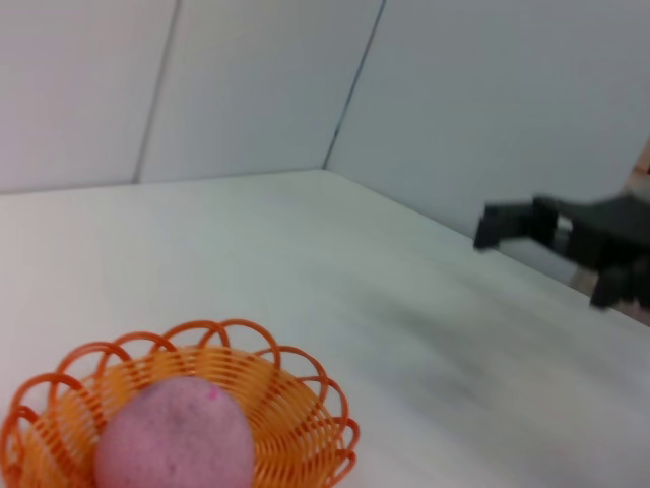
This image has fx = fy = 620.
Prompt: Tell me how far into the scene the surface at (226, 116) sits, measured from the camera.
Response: 674 millimeters, roughly.

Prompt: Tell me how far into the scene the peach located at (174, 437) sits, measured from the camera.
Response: 237 millimeters, roughly.

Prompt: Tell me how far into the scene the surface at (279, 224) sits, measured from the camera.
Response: 645 millimeters, roughly.

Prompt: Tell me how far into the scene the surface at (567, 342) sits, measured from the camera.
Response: 622 millimeters, roughly.

